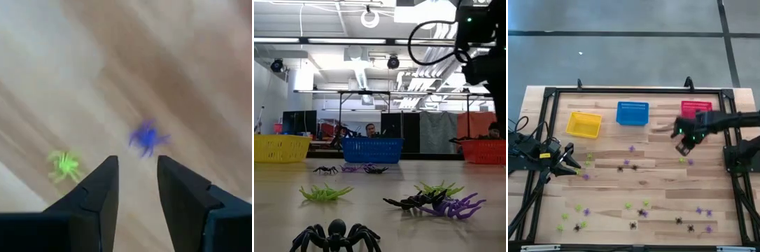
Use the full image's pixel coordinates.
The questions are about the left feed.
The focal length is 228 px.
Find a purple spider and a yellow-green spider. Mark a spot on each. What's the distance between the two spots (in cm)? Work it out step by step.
Purple spider: pixel (147, 137), depth ≈ 19.1 cm
Yellow-green spider: pixel (63, 166), depth ≈ 19.8 cm
Difference in the image plane ≈ 7.7 cm
Depth difference = 19.8 − 19.1 = 0.7 cm
Total distance = √(difference in the image plane² + depth difference²) = √(7.7² + 0.7²) = 7.7 cm
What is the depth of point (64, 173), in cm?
20.0
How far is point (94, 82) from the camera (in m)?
0.18
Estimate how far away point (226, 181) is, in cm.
19.8
